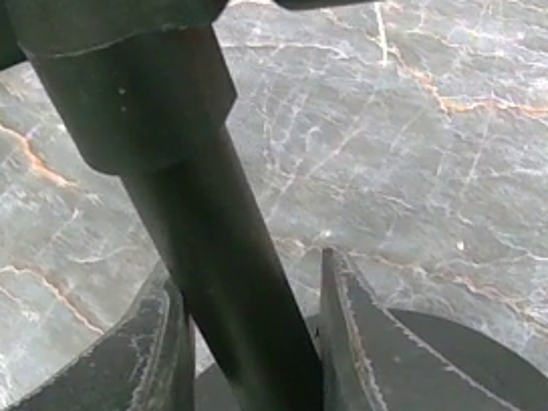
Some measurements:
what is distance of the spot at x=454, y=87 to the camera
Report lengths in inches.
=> 10.2 in
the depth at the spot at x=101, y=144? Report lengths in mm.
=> 93 mm
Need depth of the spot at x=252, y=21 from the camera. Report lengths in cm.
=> 29.5 cm
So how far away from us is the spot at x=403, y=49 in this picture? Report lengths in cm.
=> 27.2 cm
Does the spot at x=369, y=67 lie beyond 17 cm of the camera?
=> yes
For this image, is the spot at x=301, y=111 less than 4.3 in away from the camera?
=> no
